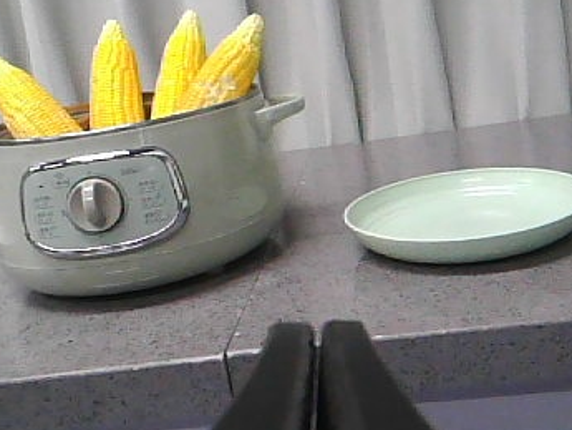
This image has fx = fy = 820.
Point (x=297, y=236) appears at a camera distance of seventy-four centimetres.
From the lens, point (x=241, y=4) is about one hundred nine centimetres away.
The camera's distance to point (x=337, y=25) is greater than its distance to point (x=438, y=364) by fifty-seven centimetres.
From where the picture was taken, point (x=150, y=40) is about one hundred thirteen centimetres away.
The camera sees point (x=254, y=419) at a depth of nine centimetres.
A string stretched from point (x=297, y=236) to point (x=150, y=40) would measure fifty centimetres.
